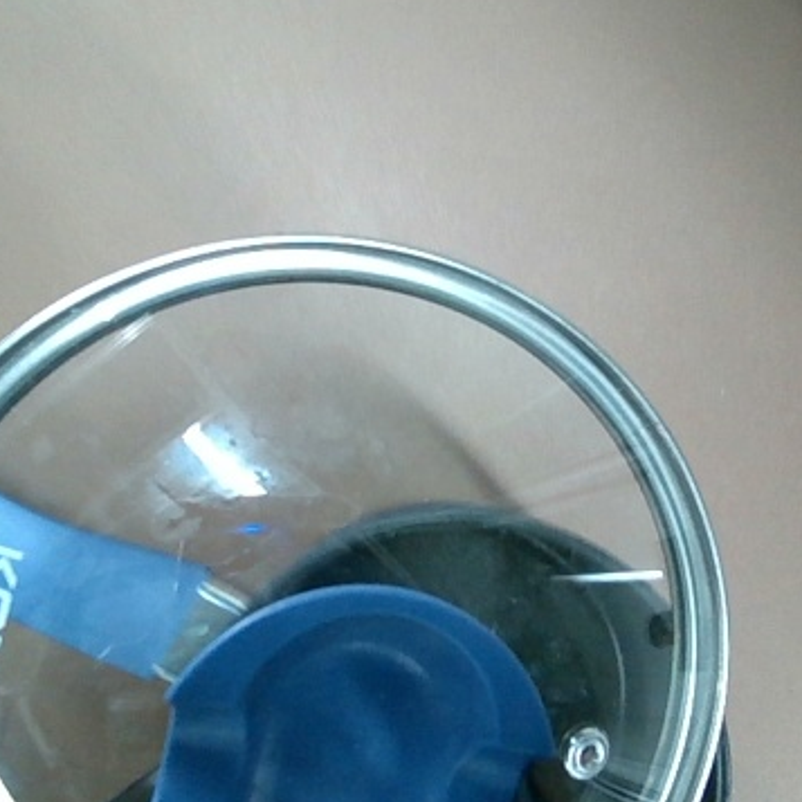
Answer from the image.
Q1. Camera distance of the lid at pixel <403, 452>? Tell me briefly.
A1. Maybe 13.4 in.

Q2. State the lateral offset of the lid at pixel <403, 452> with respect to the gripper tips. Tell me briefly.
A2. Close to 0.1 in to the right.

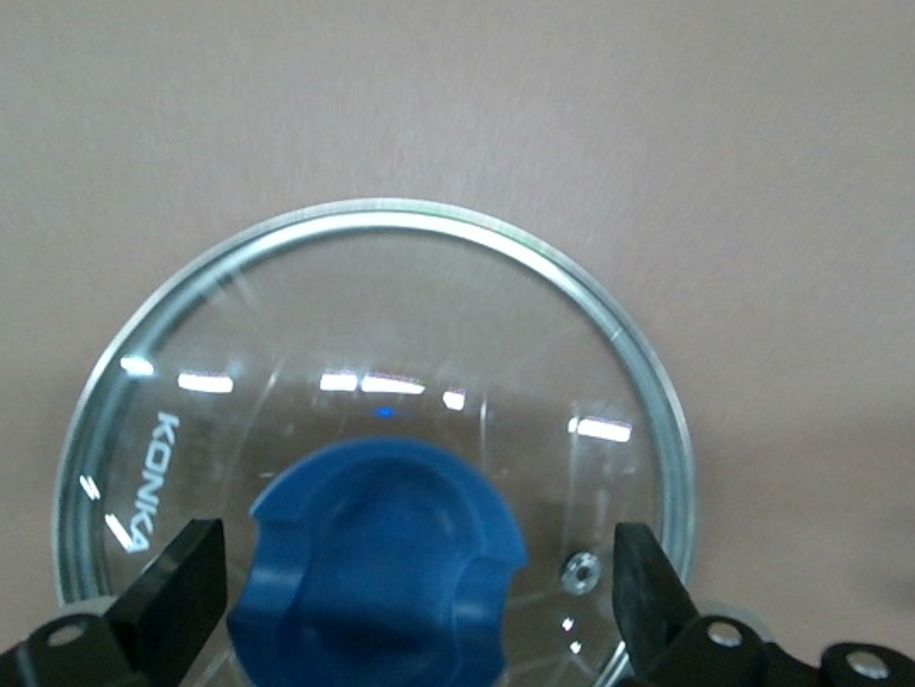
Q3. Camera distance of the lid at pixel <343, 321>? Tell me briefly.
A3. Maybe 7.2 in.

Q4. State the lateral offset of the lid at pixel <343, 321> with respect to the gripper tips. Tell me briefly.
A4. Close to 0.9 in to the left.

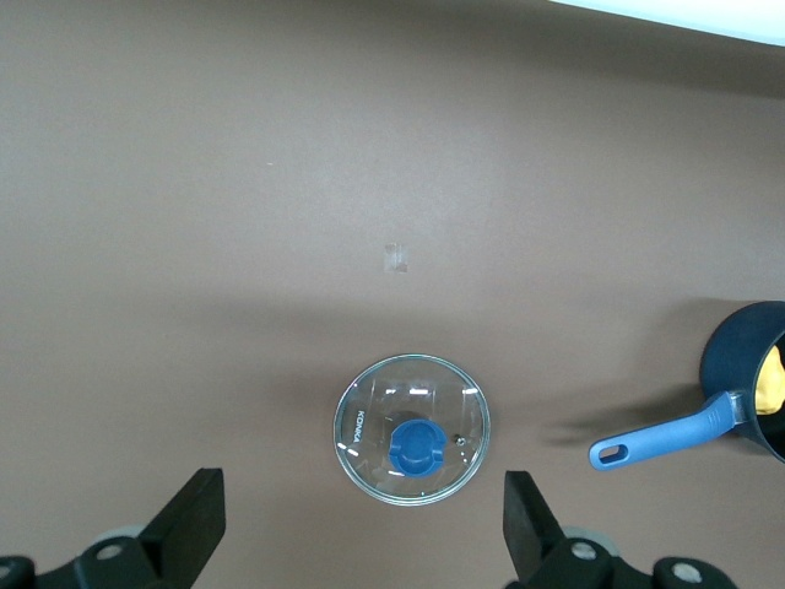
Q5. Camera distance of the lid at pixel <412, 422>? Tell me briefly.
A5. Maybe 18.4 in.

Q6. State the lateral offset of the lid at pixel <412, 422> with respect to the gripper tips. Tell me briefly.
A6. Close to 1.0 in to the right.

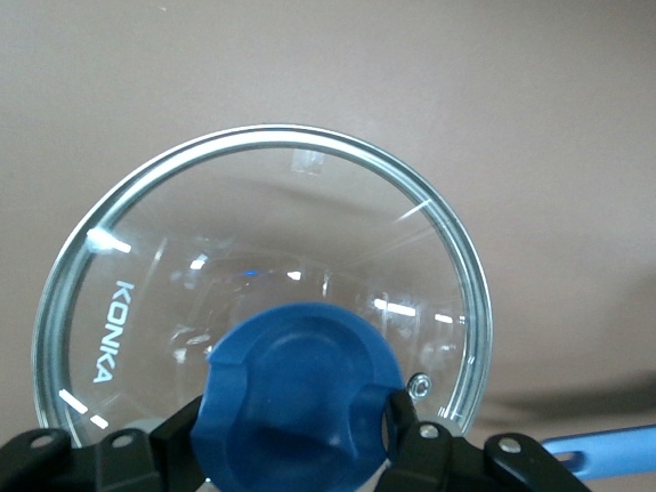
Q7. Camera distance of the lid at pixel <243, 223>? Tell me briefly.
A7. Maybe 13.7 in.

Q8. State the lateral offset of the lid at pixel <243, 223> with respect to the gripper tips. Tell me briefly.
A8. Close to 2.5 in to the left.

